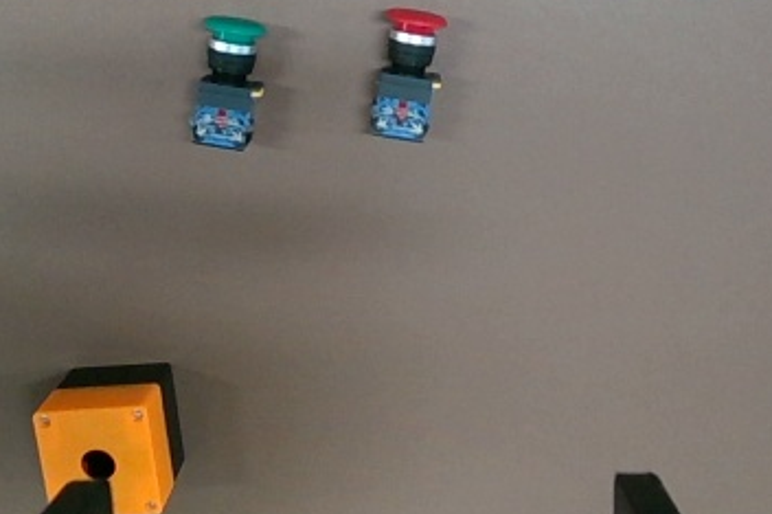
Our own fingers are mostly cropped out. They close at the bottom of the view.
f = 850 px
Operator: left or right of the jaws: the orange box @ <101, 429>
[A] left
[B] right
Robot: A
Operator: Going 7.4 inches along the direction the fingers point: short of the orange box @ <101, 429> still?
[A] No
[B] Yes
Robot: B
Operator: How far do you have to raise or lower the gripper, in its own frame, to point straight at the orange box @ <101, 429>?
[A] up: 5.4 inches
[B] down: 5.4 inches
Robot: B
